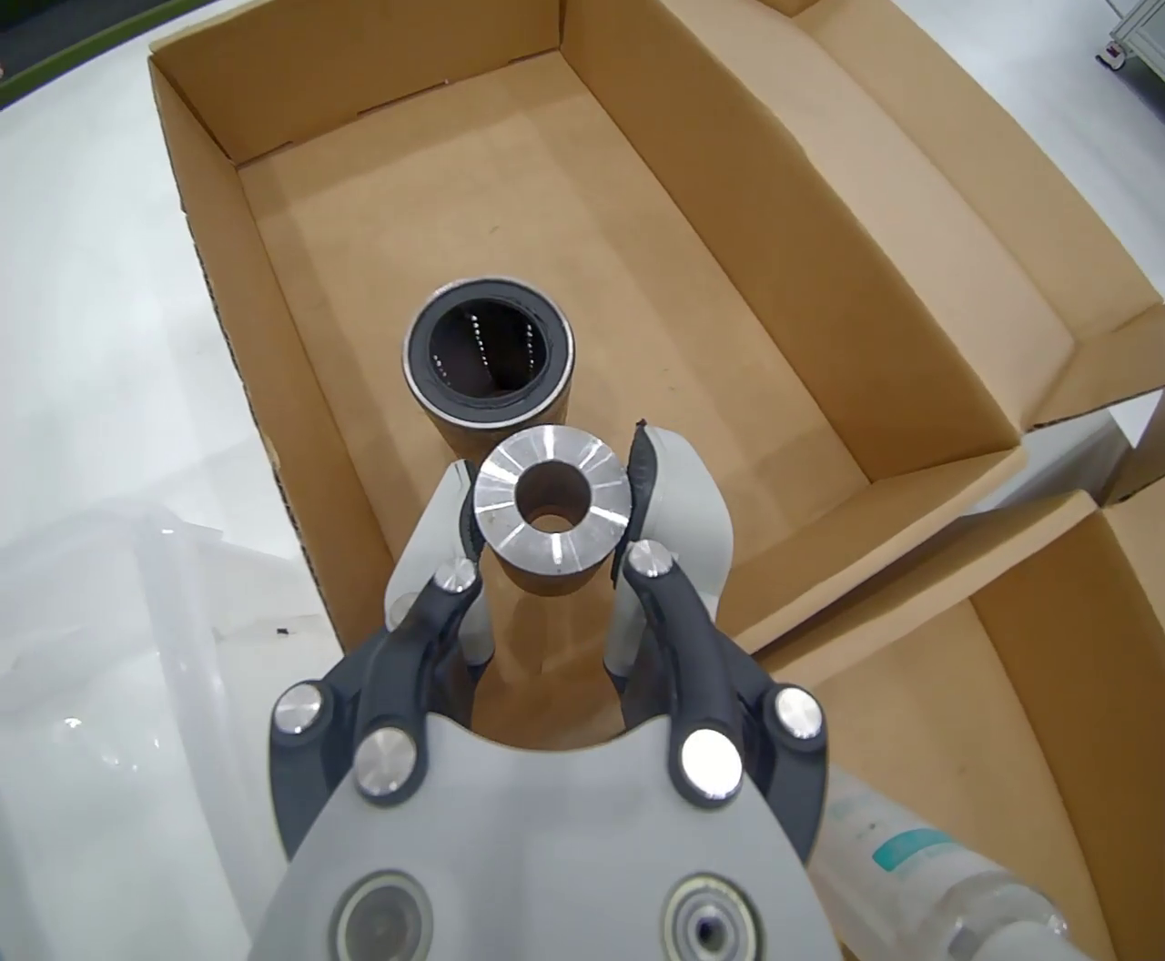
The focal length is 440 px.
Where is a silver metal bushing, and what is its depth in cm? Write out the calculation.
Position in the image: (543, 549)
Edges: (509, 437), (598, 566)
Size in pixels = sqrt((598 - 509)**2 + (566 - 437)**2) = 157 px
Physical size ~ 3.9 cm
Depth = focal length * physical size / size in pixels = 440 * 3.9 / 157 = 10.9 cm
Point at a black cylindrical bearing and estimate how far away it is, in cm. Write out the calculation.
Position in the image: (491, 345)
Edges: (415, 397), (567, 322)
Size in pixels = sqrt((567 - 415)**2 + (397 - 322)**2) = 169 px
Physical size ~ 4.9 cm
Depth = focal length * physical size / size in pixels = 440 * 4.9 / 169 = 12.8 cm
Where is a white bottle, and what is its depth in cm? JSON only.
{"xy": [904, 892], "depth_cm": 8.7}
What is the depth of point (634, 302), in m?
0.209
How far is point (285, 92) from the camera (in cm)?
20.8
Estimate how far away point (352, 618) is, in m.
0.123
